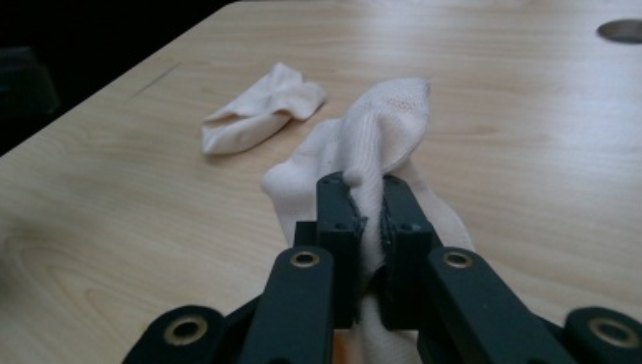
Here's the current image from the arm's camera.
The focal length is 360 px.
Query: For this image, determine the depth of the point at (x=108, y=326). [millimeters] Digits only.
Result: 215
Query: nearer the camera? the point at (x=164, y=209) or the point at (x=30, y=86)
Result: point at (x=30, y=86)
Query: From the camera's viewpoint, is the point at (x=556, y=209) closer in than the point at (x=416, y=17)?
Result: Yes.
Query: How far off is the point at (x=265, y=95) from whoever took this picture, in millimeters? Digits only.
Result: 340
